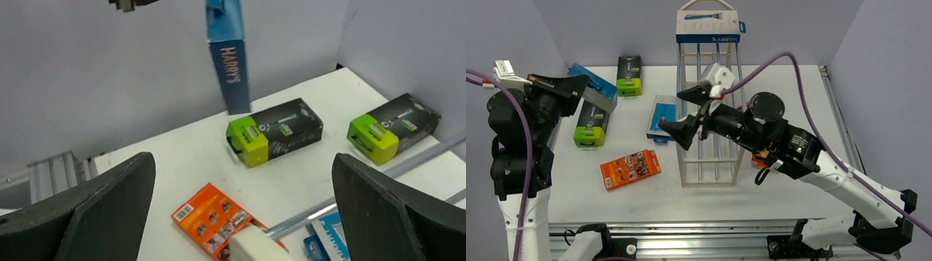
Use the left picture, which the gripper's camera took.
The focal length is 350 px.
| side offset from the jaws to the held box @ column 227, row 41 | 12 millimetres left |
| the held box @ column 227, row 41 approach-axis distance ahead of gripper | 165 millimetres |
